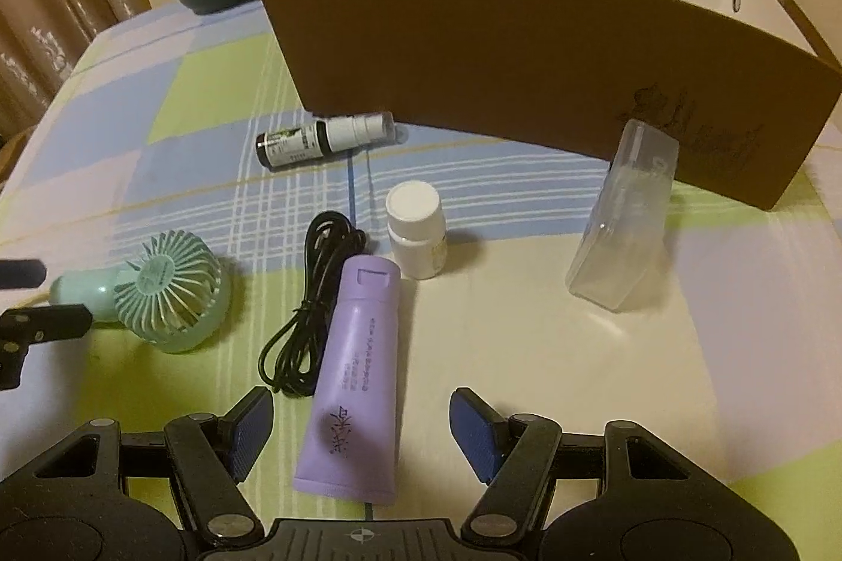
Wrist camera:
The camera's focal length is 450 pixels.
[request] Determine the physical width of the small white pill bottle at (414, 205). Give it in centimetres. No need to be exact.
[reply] 3 centimetres
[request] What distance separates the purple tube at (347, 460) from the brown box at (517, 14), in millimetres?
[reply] 223 millimetres
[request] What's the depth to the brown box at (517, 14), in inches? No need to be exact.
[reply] 7 inches
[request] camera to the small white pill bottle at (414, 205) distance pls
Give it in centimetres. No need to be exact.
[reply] 19 centimetres
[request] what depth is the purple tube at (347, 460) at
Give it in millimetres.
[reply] 183 millimetres
